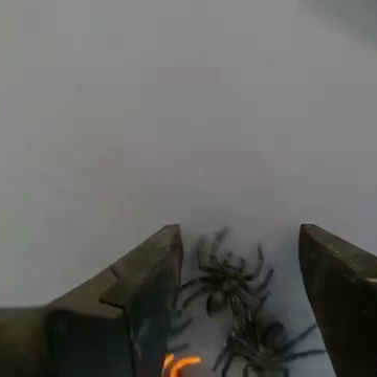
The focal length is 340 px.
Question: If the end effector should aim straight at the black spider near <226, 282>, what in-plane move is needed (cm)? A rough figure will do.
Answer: Left 0 cm; down 1 cm.

